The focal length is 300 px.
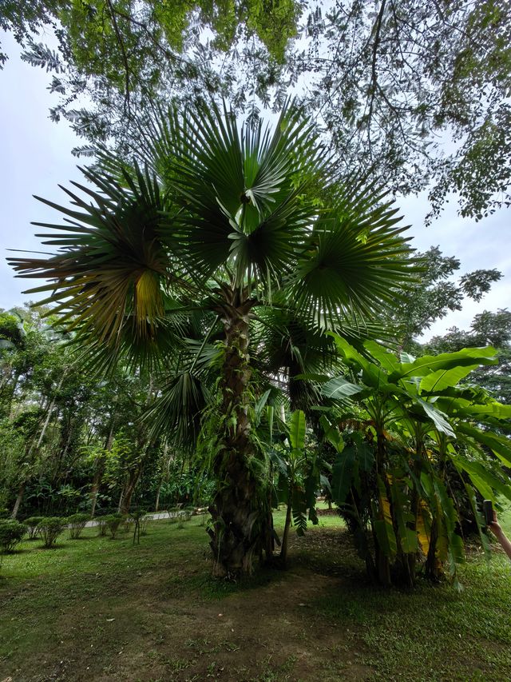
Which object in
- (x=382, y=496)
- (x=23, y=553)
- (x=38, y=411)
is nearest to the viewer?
(x=382, y=496)

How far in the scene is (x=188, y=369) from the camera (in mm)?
4172

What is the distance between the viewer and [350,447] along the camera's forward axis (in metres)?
2.84

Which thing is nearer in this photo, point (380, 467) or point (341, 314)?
point (380, 467)

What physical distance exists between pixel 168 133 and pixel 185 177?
2.25 ft

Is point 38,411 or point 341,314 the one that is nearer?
point 341,314

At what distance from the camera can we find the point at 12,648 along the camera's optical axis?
7.34 ft

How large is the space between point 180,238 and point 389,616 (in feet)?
12.0

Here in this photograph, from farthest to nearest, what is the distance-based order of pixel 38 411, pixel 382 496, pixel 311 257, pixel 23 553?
pixel 38 411 > pixel 23 553 > pixel 311 257 > pixel 382 496

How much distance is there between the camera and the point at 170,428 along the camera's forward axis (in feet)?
13.8

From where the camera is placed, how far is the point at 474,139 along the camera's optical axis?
3.17 m

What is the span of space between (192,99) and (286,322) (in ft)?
9.67

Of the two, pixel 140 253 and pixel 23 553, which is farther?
pixel 23 553

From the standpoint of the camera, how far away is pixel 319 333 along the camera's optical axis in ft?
13.2

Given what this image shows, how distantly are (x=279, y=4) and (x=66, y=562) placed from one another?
7.70 metres

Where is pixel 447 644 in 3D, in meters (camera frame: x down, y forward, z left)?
(2.03, 2.01, -1.29)

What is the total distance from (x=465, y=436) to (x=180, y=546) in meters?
4.95

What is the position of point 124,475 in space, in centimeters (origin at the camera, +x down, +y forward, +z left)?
(341, 762, 332)

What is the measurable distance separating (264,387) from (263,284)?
1.43 meters

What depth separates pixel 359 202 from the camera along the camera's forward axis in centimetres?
310

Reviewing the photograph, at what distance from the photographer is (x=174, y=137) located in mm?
2854

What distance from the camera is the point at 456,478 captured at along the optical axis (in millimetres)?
4055

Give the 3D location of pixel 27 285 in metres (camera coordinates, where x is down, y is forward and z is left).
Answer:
(-0.52, 2.80, 2.13)
